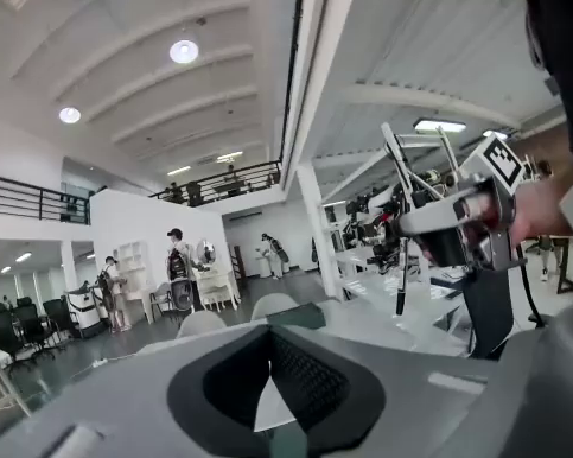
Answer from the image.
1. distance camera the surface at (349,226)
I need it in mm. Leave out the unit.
1838
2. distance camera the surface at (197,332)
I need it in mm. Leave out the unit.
1010
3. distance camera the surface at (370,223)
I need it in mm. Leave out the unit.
1499
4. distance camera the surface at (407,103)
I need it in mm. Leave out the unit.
1885
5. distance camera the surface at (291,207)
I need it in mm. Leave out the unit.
5910
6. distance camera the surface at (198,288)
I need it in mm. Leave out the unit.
3463
